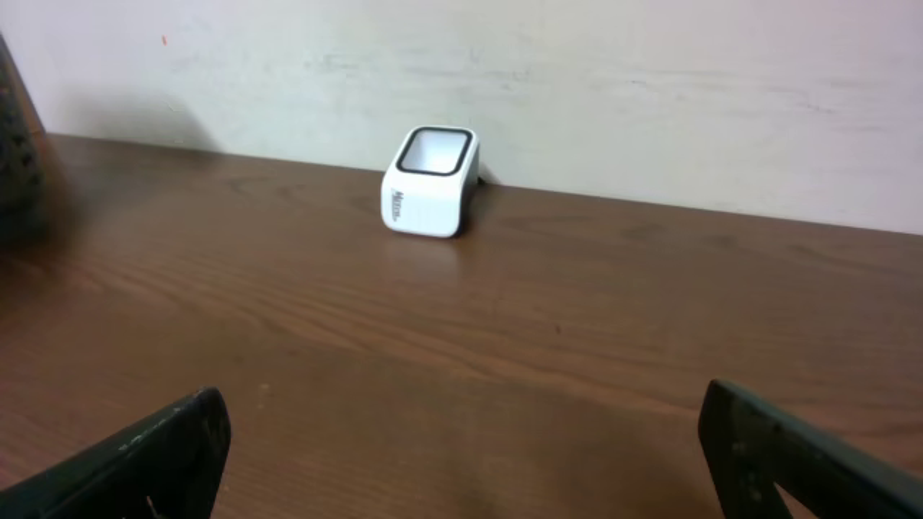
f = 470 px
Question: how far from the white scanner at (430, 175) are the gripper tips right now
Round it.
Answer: I estimate 41 cm.

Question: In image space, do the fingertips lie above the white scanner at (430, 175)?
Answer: No.

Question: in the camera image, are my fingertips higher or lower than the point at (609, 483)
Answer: In the camera image, the fingertips appear higher than the point at (609, 483).

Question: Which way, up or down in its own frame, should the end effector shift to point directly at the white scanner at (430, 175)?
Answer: It's down in the gripper's frame.

